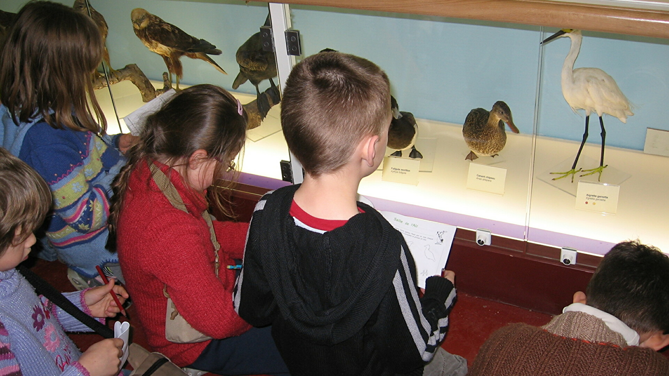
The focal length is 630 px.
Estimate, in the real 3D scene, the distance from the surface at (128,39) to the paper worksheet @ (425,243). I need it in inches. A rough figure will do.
About 44 inches

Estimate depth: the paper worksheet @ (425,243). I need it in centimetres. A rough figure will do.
About 152 centimetres

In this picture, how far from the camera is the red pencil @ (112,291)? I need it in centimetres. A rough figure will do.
About 143 centimetres

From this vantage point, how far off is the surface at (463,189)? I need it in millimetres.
About 1675 millimetres

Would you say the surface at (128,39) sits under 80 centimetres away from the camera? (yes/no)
No

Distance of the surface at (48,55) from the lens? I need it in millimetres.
About 1438 millimetres

